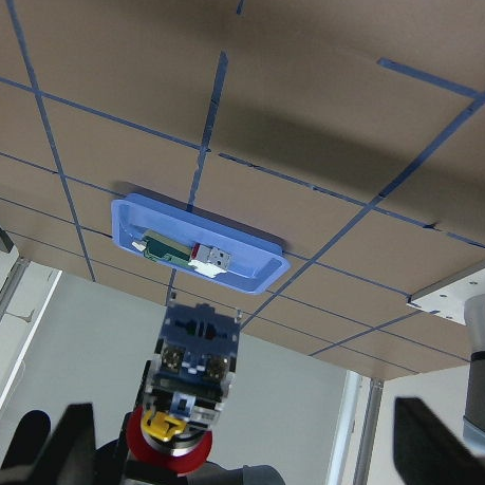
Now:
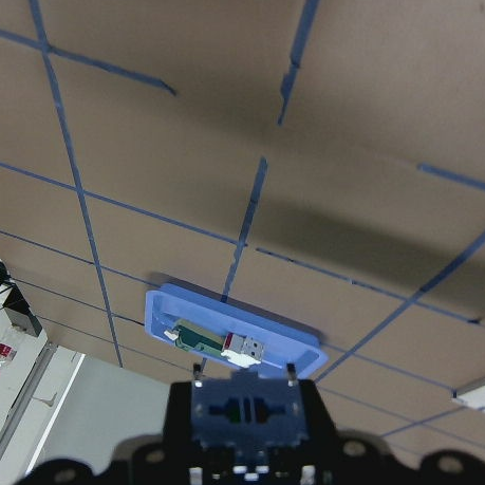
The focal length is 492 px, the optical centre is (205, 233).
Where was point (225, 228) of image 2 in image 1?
[187, 132]
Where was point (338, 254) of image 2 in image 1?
[300, 158]
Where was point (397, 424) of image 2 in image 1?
[356, 330]
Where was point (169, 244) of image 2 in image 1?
[132, 151]
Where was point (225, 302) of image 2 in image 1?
[191, 212]
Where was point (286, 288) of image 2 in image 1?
[250, 196]
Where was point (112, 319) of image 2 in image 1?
[81, 232]
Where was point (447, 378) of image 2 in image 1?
[403, 284]
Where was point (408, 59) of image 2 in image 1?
out of view
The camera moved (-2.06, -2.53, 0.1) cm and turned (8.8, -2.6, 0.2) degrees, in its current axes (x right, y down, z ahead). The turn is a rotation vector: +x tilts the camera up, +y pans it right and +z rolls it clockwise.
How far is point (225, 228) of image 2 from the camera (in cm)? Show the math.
Same point in image 1: (187, 132)
Lens distortion: small
With the camera's turn undone = (187, 132) rotated by (-8.8, 2.6, -0.2) degrees = (209, 209)
Disparity in y = 209 − 228 = -19 px
Pixels from centre = 209 − 233 = -24 px
Depth = (focal length × move down − pixels from centre × move ahead) / disparity = (492 × (-2.53) − (-24) × 0.1) / (-19) = (-1244.76 − (-2.4)) / (-19) = -1242.36 / (-19) = 65.4 cm
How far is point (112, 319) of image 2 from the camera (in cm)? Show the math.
Same point in image 1: (81, 232)
Lens distortion: small
With the camera's turn undone = (81, 232) rotated by (-8.8, 2.6, -0.2) degrees = (103, 308)
Disparity in y = 308 − 319 = -11 px
Pixels from centre = 308 − 233 = 75 px
Depth = (focal length × move down − pixels from centre × move ahead) / disparity = (492 × (-2.53) − 75 × 0.1) / (-11) = (-1244.76 − 7.5) / (-11) = -1252.26 / (-11) = 113.8 cm
